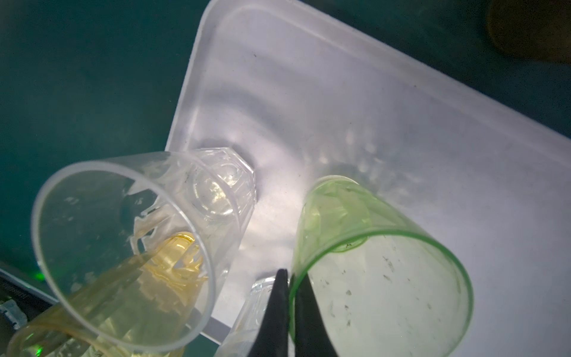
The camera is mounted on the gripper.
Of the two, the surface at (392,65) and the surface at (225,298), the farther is the surface at (225,298).
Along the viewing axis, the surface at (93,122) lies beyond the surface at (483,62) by 51 mm.
